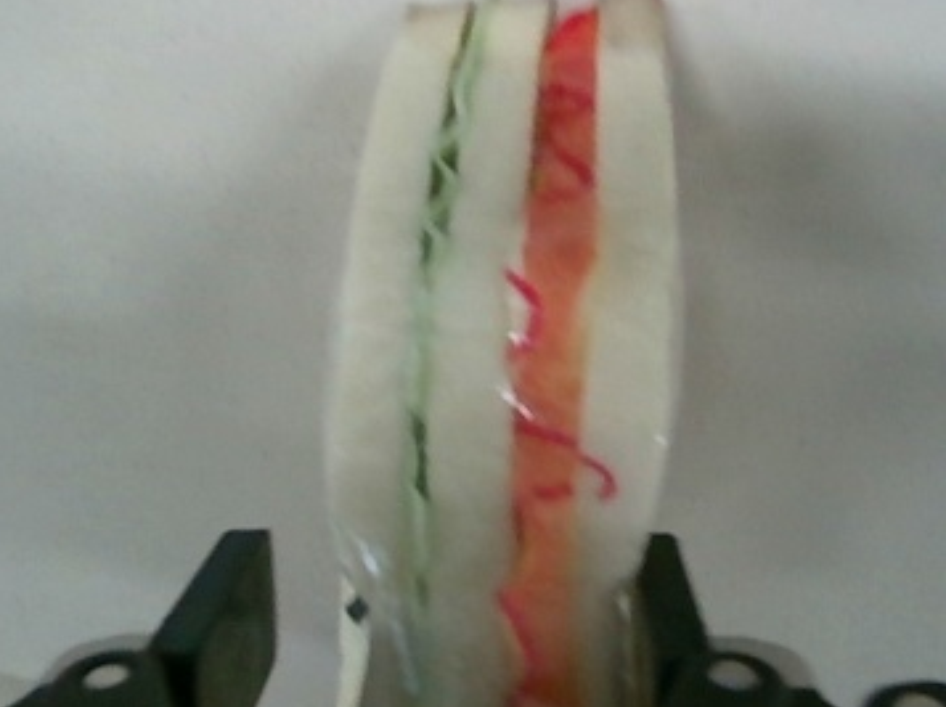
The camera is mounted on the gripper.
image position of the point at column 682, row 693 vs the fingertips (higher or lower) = lower
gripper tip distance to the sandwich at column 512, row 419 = 4.0 cm
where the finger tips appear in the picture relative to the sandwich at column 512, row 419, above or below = below
